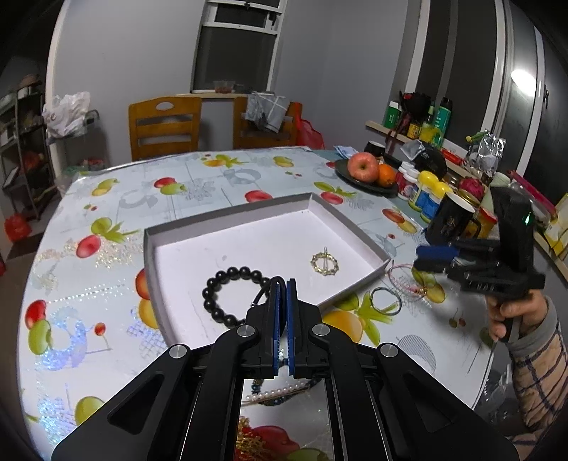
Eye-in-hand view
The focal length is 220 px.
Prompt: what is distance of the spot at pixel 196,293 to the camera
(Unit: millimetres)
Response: 236 mm

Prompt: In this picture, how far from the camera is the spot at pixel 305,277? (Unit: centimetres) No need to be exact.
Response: 29 cm

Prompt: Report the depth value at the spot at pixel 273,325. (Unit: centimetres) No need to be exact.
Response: 8 cm

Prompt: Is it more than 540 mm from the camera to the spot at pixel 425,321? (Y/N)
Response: N

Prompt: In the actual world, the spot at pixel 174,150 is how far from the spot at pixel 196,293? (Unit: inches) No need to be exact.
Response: 43 in

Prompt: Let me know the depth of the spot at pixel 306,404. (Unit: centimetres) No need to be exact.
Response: 16 cm

